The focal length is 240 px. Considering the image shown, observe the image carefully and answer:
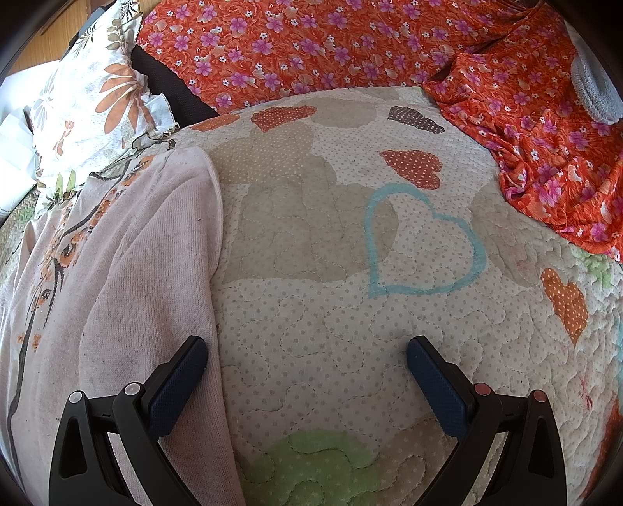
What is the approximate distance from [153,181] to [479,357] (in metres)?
0.288

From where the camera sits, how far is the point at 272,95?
35.1cm

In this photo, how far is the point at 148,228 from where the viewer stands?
0.433 ft

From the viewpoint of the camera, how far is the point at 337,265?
13.4 cm

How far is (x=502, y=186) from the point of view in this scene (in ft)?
0.512

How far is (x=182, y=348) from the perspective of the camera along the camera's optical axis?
87 mm

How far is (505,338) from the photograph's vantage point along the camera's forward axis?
93 millimetres

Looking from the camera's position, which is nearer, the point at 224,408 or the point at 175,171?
the point at 224,408

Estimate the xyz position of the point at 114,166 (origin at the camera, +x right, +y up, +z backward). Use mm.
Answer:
(-336, 176, -285)

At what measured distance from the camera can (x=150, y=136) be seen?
0.950 feet

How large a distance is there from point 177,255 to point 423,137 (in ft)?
0.825

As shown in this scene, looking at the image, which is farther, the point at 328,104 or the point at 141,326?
the point at 328,104

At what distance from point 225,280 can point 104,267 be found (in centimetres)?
9.8

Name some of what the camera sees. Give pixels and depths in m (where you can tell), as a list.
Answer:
- cloth (311, 42)
- heart-patterned quilt (351, 311): 0.117 m

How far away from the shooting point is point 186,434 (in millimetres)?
73

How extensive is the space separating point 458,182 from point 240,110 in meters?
0.348

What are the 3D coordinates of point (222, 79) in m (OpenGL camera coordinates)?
(-0.153, 0.338, -0.311)

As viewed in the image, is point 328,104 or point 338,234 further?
point 328,104
